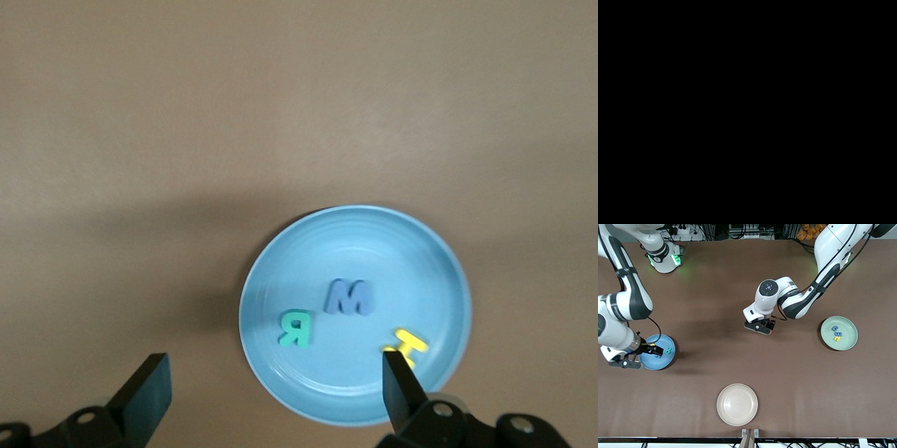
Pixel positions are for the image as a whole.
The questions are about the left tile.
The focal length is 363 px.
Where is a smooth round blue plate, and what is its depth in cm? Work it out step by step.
Pixel: (439, 280)
Edge pixels: (253, 371), (454, 256)
Size in pixels = sqrt((454 - 253)**2 + (371 - 256)**2) = 232 px
Actual size ~ 19.8 cm
Depth = focal length * actual size / size in pixels = 363 * 19.8 / 232 = 31.0 cm
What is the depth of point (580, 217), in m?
0.324
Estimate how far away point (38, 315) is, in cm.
33.0
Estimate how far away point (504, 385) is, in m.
0.344
